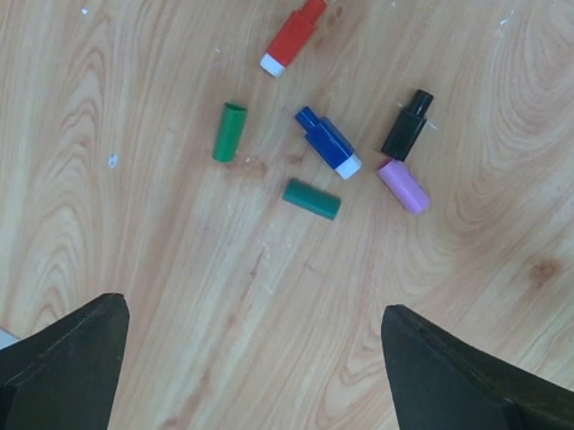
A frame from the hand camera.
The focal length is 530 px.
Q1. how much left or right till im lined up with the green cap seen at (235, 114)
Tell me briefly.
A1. It's 0.012 m left.

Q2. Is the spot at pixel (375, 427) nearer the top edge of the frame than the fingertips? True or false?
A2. False.

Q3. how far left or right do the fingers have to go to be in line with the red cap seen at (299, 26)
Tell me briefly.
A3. 0.019 m right or so.

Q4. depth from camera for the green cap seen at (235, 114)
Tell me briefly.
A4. Approximately 0.274 m.

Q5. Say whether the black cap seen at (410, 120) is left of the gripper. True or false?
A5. False.

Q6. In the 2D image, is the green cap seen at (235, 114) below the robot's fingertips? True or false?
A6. False.

